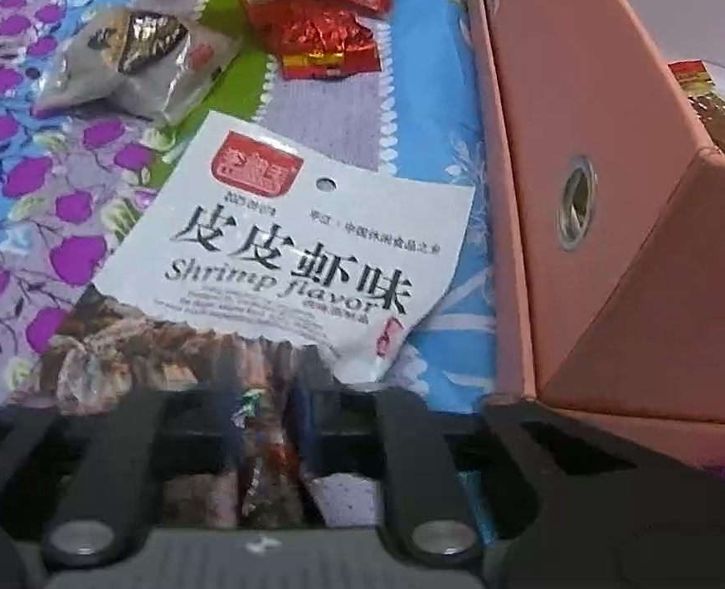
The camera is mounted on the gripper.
Along the camera's viewing axis, the spot at pixel column 385, row 39 is 32.2 cm out.
The spot at pixel column 140, row 525 has a depth from the camera of 6.1 cm.
The camera sees the spot at pixel column 519, row 437 at a depth of 8.4 cm.
In camera coordinates, the spot at pixel column 382, row 27 has a depth of 33.1 cm.
